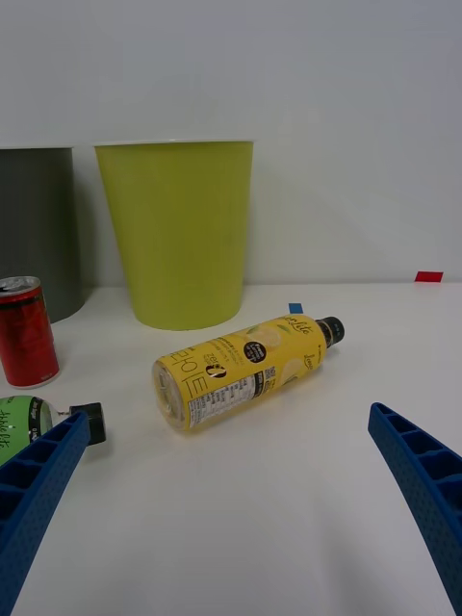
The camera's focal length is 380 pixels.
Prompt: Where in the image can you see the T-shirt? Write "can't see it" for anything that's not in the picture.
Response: can't see it

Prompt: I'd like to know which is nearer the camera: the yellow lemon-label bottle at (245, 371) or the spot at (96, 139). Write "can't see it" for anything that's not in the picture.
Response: The yellow lemon-label bottle at (245, 371) and the spot at (96, 139) differ in depth, and the closer of them is the yellow lemon-label bottle at (245, 371).

